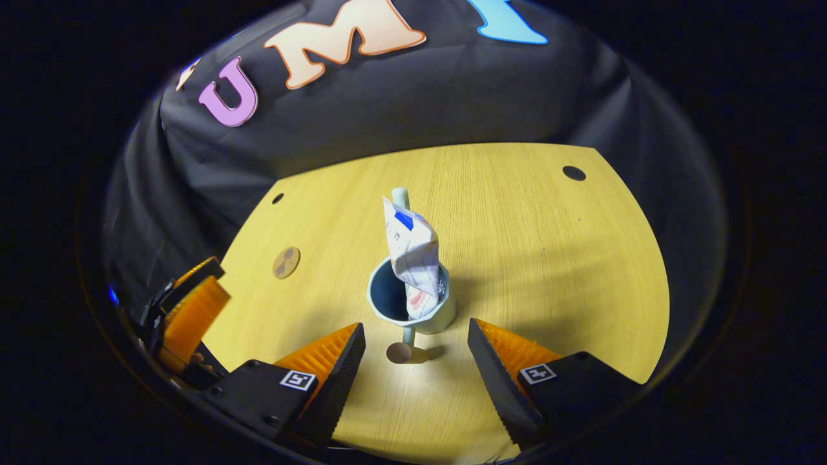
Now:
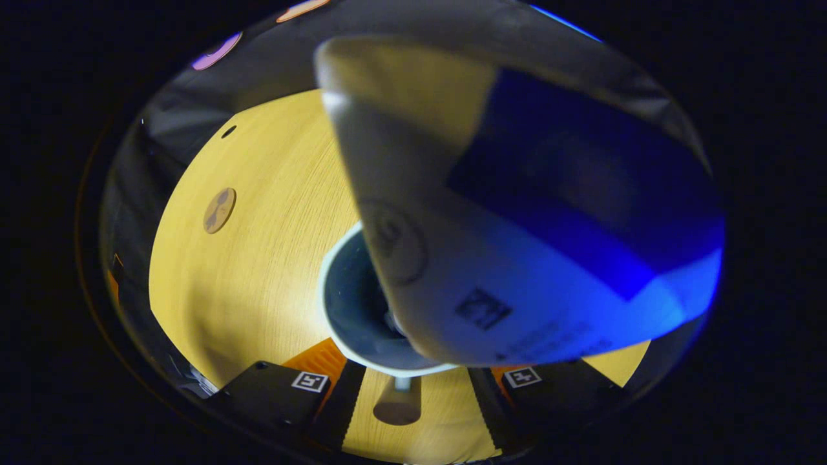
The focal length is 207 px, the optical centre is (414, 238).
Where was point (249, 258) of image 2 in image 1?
[318, 295]
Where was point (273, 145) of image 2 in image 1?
[326, 216]
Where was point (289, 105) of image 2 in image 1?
[329, 181]
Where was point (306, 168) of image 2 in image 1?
[356, 233]
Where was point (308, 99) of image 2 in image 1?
[344, 170]
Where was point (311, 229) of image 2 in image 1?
[365, 273]
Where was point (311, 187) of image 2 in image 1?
[362, 246]
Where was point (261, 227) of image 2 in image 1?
[327, 274]
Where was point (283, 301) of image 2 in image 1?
[345, 321]
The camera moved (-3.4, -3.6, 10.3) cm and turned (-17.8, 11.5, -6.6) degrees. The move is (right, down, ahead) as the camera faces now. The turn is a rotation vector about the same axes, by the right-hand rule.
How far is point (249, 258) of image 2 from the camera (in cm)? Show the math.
Match in image 1: (318, 295)
Lens distortion: too large to triangulate
Depth by eye ~ 19.4 cm
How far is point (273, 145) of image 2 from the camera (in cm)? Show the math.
Match in image 1: (326, 216)
Lens distortion: too large to triangulate
Depth by eye ~ 26.2 cm
